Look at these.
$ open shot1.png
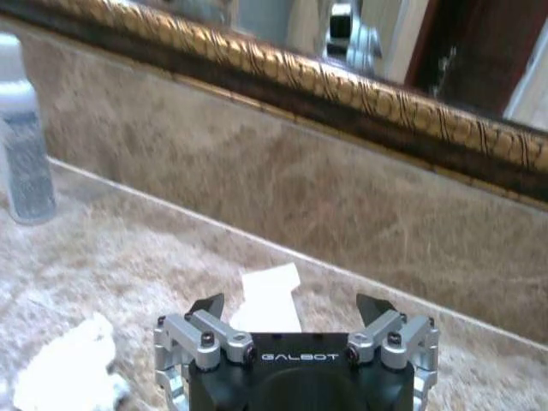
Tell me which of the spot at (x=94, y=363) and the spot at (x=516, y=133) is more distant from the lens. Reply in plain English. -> Out of the spot at (x=94, y=363) and the spot at (x=516, y=133), the one further from the camera is the spot at (x=516, y=133).
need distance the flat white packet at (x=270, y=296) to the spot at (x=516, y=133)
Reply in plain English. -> A string stretched from the flat white packet at (x=270, y=296) to the spot at (x=516, y=133) would measure 0.266m.
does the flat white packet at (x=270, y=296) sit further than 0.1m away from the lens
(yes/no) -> yes
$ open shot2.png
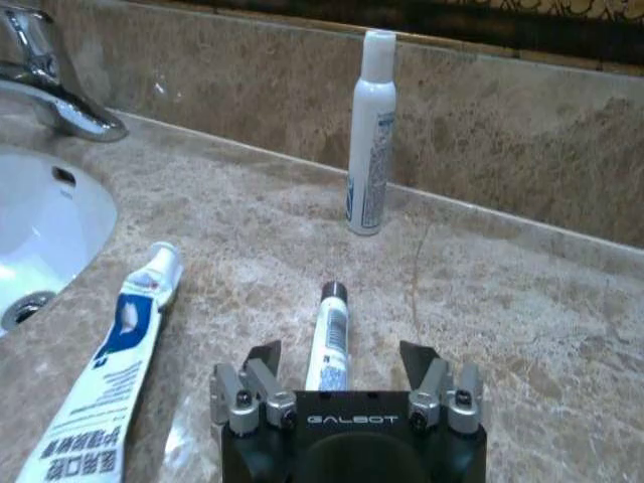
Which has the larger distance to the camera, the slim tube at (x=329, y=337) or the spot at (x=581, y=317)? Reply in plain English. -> Comparing how far the slim tube at (x=329, y=337) and the spot at (x=581, y=317) are from the camera, the farther is the spot at (x=581, y=317).
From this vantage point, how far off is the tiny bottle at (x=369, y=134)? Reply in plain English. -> Seen from the camera, the tiny bottle at (x=369, y=134) lies at a depth of 0.286m.
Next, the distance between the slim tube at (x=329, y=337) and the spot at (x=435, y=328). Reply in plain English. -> distance from the slim tube at (x=329, y=337) to the spot at (x=435, y=328) is roughly 0.088m
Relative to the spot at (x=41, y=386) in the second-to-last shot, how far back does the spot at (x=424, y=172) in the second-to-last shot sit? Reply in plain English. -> The difference in camera distance, the spot at (x=424, y=172) in the second-to-last shot minus the spot at (x=41, y=386) in the second-to-last shot, is 0.100m.
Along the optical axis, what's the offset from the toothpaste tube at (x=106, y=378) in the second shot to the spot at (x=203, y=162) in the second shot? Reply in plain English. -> The camera's distance to the spot at (x=203, y=162) in the second shot is greater than its distance to the toothpaste tube at (x=106, y=378) in the second shot by 0.234m.
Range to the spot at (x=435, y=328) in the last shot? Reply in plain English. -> The distance from the camera to the spot at (x=435, y=328) in the last shot is 0.251m.
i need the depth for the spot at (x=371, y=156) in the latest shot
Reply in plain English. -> The distance from the camera to the spot at (x=371, y=156) in the latest shot is 0.294m.
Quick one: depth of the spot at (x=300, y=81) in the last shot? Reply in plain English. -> The camera's distance to the spot at (x=300, y=81) in the last shot comes out to 0.397m.
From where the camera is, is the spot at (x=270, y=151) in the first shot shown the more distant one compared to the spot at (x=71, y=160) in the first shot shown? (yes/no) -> no
